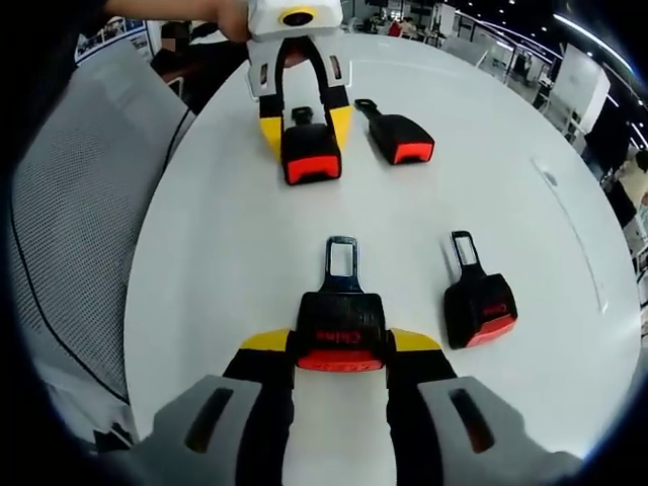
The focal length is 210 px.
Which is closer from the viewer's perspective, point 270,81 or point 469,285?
point 469,285

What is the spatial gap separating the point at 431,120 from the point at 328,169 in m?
0.226

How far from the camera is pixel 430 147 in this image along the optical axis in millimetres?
189

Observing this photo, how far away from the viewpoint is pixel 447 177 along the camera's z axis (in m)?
0.206

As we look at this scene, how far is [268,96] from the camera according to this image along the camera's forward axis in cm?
15.7

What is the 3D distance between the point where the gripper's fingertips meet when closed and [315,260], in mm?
60

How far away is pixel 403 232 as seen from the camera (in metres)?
0.170

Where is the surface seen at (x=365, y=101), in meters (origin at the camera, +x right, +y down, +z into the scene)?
(0.052, -0.212, 0.271)

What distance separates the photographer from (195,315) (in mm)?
134

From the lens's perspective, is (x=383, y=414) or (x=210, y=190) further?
(x=210, y=190)

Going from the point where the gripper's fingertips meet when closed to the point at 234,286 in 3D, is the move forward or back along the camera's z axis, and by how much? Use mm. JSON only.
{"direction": "forward", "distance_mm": 21}

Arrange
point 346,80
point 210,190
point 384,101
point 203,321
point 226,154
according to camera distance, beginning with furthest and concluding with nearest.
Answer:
point 384,101 → point 226,154 → point 210,190 → point 346,80 → point 203,321

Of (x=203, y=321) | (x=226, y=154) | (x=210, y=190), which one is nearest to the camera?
(x=203, y=321)

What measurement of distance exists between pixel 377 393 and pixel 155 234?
0.244 meters

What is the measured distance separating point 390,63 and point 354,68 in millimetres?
165

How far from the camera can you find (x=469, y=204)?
18.8 centimetres

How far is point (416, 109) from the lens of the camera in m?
0.288

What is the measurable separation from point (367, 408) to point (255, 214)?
174mm

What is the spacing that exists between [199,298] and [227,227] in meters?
0.066

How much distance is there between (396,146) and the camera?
184 millimetres

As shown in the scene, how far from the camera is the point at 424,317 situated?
0.444ft

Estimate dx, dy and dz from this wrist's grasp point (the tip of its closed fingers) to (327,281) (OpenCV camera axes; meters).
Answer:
(-0.006, -0.036, 0.016)

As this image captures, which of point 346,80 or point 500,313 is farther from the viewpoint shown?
point 346,80

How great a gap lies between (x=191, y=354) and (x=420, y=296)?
17.5 centimetres

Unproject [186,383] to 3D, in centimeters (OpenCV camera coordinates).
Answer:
(-10.6, 10.4, 10.6)

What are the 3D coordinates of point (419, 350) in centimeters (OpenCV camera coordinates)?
(4.0, 4.8, 8.1)

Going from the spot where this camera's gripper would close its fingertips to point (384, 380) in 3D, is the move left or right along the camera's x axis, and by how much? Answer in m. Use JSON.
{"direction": "right", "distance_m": 0.031}
